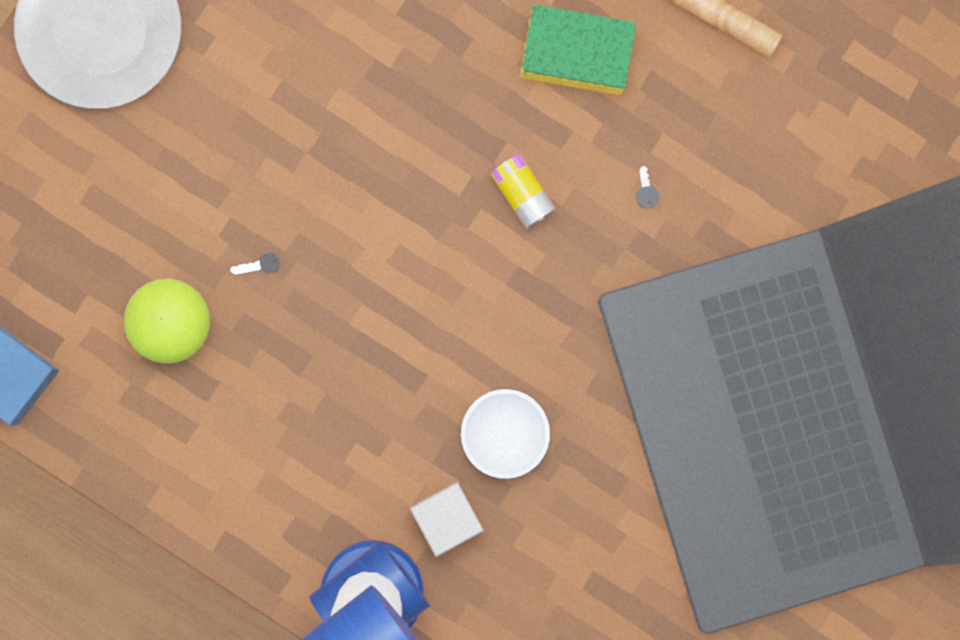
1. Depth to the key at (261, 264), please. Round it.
That's 1.6 m.
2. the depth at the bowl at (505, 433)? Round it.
Around 1.6 m.
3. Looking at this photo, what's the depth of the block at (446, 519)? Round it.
About 1.6 m from the camera.
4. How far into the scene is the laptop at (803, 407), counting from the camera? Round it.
That's 1.6 m.
